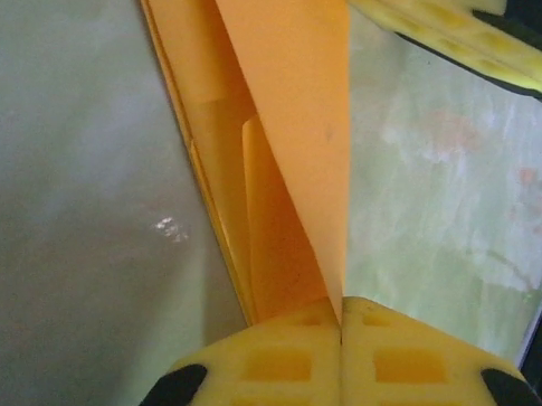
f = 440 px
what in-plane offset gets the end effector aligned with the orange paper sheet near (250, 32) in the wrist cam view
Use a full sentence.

The lateral and vertical move bringing the gripper in line with the orange paper sheet is 1.5 centimetres left and 5.5 centimetres up.

